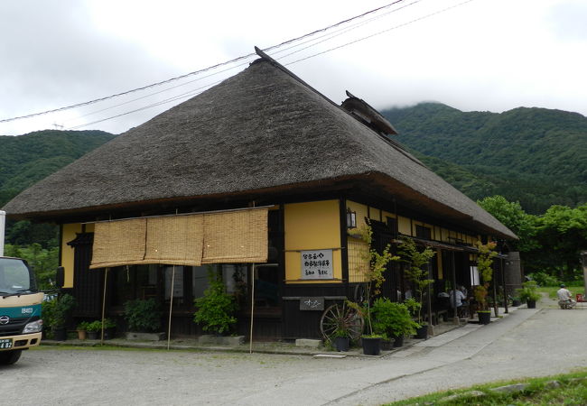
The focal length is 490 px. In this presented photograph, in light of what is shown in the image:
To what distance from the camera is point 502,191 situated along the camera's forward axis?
5053 cm

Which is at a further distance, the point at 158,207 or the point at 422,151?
the point at 422,151

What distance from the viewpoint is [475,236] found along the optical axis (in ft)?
79.3

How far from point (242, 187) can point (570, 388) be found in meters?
7.01

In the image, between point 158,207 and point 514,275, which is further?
point 514,275

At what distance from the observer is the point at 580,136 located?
6116 centimetres

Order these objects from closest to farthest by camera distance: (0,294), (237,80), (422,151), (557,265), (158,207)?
1. (0,294)
2. (158,207)
3. (237,80)
4. (557,265)
5. (422,151)

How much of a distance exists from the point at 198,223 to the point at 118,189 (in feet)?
8.74

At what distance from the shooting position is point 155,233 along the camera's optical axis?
1201 centimetres

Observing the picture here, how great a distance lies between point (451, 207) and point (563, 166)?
51.0 m

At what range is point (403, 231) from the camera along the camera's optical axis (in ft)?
47.3

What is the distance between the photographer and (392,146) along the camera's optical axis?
65.7ft

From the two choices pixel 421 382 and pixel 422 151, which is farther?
pixel 422 151

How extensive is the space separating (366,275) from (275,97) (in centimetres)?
592

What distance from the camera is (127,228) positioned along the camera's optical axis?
1241cm

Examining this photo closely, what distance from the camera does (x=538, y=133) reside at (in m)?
65.6

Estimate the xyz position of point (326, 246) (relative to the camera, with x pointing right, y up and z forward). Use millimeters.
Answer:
(727, -967, 10781)

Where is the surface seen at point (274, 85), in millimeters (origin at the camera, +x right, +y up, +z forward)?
(-586, 3558, 14750)

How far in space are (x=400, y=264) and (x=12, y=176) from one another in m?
34.0

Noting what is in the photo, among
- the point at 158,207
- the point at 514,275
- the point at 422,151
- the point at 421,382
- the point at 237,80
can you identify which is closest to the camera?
the point at 421,382

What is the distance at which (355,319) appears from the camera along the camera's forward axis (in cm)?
1028

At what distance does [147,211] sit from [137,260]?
1454 mm

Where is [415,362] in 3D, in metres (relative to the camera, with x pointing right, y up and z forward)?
(2.24, -2.92, 8.95)
